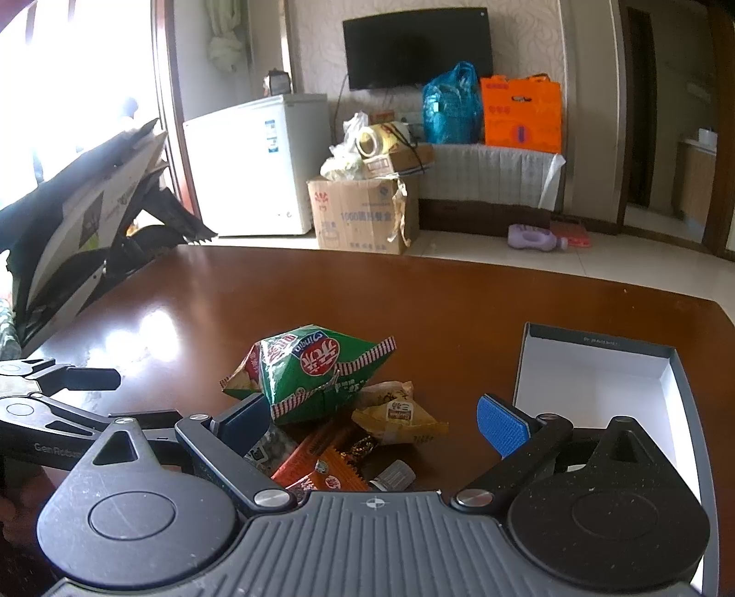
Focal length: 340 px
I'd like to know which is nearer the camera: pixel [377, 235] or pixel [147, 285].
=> Pixel [147, 285]
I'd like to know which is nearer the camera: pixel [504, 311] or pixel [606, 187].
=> Pixel [504, 311]
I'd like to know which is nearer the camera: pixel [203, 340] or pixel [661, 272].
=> Pixel [203, 340]
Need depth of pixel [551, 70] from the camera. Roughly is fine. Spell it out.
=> Five feet
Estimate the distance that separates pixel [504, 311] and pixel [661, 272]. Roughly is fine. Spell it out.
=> Six feet
